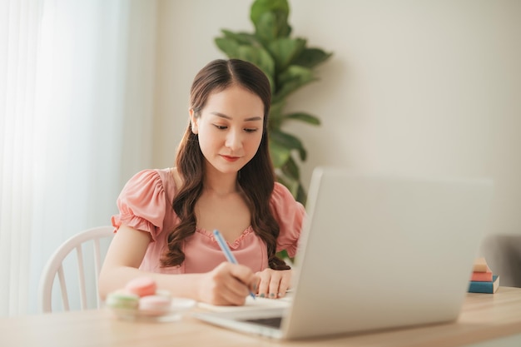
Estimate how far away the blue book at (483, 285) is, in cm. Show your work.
Opposite edges: (469, 284), (499, 284)
Physical size: about 6.8 cm
Apparent size = 499 - 469 = 30 px
Focal length: about 660 px
Depth = focal length * physical size / apparent size = 660 * 6.8 / 30 = 149.6 cm
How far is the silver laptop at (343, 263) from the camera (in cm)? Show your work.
Opposite edges: (196, 315), (491, 182)
Physical size: about 43.0 cm
Apparent size = sqrt((491 - 196)^2 + (315 - 182)^2) = 324 px
Depth = focal length * physical size / apparent size = 660 * 43.0 / 324 = 87.6 cm
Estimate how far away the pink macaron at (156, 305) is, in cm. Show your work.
Opposite edges: (138, 305), (171, 305)
Physical size: about 4.5 cm
Apparent size = 171 - 138 = 33 px
Depth = focal length * physical size / apparent size = 660 * 4.5 / 33 = 90.0 cm
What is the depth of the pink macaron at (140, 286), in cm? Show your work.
Opposite edges: (124, 289), (156, 283)
Physical size: about 4.8 cm
Apparent size = sqrt((156 - 124)^2 + (289 - 283)^2) = 33 px
Depth = focal length * physical size / apparent size = 660 * 4.8 / 33 = 96.0 cm
